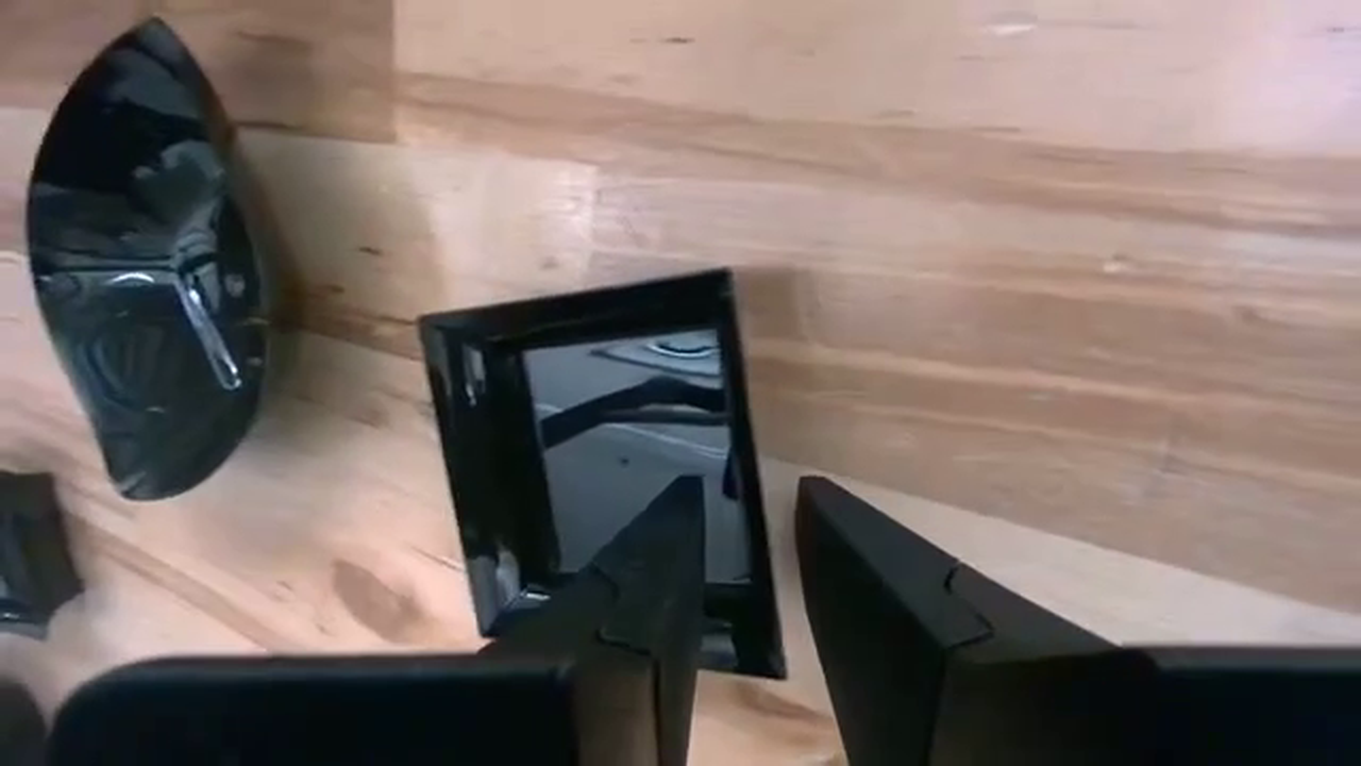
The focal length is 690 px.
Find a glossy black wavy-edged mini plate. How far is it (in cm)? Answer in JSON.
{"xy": [143, 247], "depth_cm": 14.8}
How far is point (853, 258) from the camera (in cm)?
10.5
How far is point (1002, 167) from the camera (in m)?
0.094
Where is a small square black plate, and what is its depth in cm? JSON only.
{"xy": [587, 381], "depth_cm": 11.8}
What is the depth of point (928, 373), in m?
0.103
